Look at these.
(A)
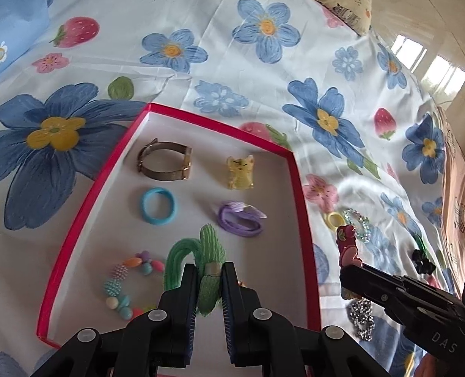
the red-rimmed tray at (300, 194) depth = 11.0 in
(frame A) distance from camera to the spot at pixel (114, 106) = 12.0 in
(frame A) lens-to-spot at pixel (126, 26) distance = 15.4 in
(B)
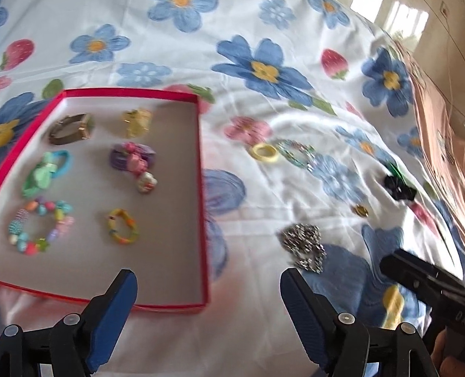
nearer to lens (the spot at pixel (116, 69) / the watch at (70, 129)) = the watch at (70, 129)
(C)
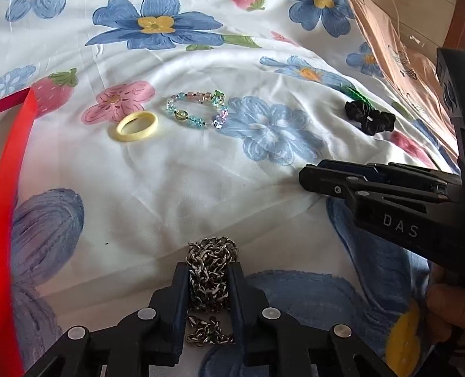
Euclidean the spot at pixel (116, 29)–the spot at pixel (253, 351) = 21.1 in
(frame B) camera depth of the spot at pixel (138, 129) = 10.2 in
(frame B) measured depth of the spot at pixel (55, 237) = 6.0 in
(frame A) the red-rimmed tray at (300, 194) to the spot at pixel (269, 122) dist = 8.9 in
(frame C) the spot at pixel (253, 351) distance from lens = 2.4 in
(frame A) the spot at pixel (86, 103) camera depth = 11.4 in
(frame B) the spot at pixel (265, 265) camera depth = 7.8 in
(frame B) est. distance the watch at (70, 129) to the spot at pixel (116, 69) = 9.6 in
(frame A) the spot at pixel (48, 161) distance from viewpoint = 8.0 in
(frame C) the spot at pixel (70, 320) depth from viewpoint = 3.2 in
